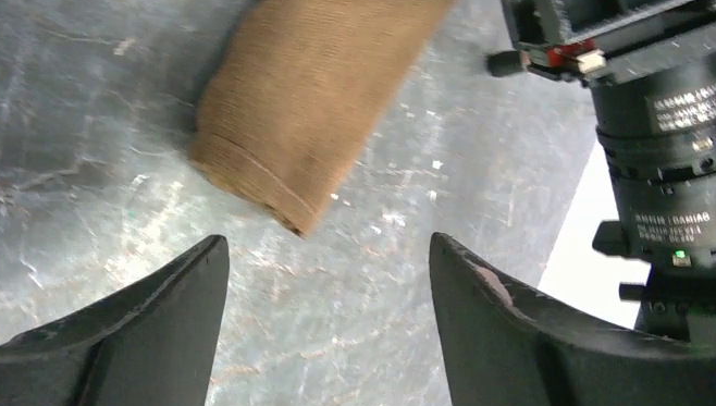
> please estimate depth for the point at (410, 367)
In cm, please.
Approx. 43.8 centimeters.
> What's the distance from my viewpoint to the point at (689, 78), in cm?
Approx. 20.3 centimeters.
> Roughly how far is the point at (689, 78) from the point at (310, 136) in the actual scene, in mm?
Approx. 162 millimeters.
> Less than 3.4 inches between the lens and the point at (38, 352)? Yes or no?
Yes.
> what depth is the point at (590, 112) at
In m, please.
Approx. 0.747 meters.
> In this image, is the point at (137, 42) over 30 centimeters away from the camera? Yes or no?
No.
